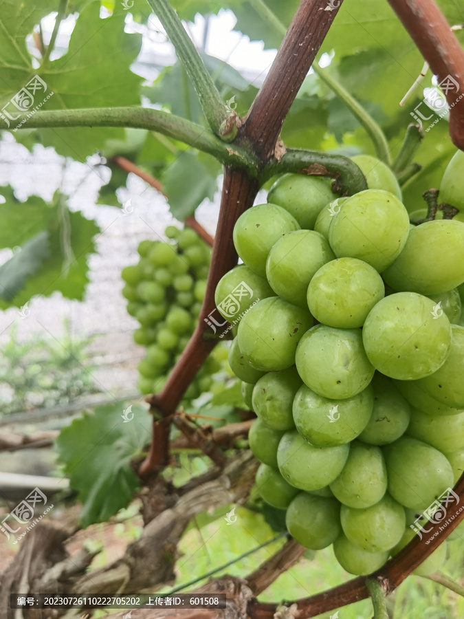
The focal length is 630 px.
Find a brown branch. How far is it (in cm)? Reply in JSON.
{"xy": [202, 344], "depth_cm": 25.8}
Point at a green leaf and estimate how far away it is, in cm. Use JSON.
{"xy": [104, 458], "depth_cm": 31.9}
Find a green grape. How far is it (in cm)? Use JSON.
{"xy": [406, 336], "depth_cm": 18.2}
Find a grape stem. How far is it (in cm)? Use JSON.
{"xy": [407, 148], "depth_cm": 25.2}
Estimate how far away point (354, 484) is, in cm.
20.3
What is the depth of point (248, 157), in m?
0.21
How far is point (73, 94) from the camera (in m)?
0.29
